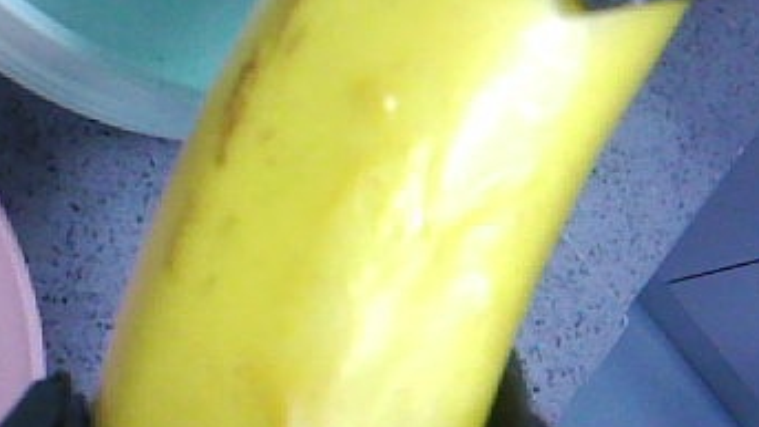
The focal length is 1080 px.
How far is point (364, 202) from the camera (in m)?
0.098
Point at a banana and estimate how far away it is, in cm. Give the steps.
Location: (419, 96)
Edge pixels: (156, 223), (512, 337)
Size in the image = sqrt((512 - 156)**2 + (337 - 223)**2) = 374 px
Actual size ~ 3.7 cm
Distance = focal length * actual size / size in the image = 1080 * 3.7 / 374 = 10.7 cm
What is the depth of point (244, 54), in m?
0.107
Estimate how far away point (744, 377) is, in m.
1.416
